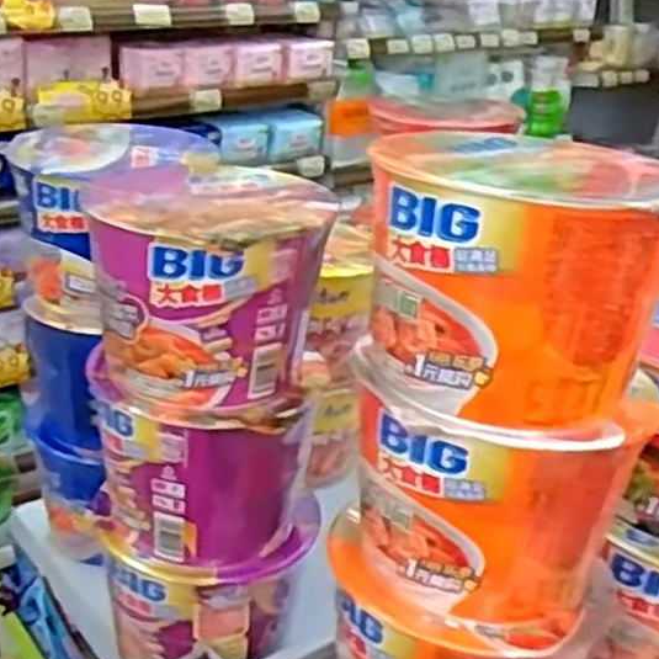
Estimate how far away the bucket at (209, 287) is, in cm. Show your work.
Edge pixels: (81, 209), (337, 209)
True span: about 14.9 cm
Apparent span = 337 - 81 = 256 px
Focal length: about 960 px
Depth = focal length * true span / apparent span = 960 * 14.9 / 256 = 55.9 cm
